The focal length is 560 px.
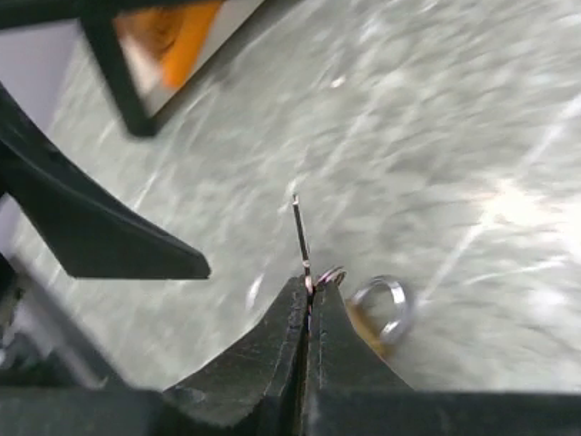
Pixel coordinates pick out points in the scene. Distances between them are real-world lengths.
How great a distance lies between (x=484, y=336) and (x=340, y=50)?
199 millimetres

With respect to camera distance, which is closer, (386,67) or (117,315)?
(386,67)

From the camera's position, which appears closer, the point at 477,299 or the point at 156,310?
the point at 477,299

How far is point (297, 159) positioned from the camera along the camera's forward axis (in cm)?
35.5

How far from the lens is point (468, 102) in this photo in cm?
26.8

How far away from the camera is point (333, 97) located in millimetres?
343

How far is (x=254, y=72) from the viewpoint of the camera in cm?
41.5

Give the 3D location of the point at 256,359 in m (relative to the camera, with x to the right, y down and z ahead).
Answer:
(-0.005, 0.023, 0.091)

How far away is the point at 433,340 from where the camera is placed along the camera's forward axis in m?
0.25

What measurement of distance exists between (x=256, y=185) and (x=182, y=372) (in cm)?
14.0

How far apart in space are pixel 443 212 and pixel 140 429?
0.25 metres

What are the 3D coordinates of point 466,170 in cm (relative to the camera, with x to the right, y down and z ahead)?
(8.3, -2.2, 26.1)

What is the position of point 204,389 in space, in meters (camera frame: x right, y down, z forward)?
(-0.012, 0.024, 0.078)

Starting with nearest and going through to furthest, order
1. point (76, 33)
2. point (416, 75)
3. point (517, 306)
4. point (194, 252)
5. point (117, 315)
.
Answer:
point (517, 306) < point (194, 252) < point (416, 75) < point (117, 315) < point (76, 33)

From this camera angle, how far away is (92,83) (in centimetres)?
66.0

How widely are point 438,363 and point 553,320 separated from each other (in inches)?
2.20

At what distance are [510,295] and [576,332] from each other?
31mm

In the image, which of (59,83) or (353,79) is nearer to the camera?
(353,79)

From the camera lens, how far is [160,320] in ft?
1.42

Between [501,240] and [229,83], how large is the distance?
267 mm

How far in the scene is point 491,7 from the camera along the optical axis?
0.27 m

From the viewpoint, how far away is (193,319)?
0.40 metres

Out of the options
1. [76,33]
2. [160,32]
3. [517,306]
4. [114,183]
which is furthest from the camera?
[76,33]
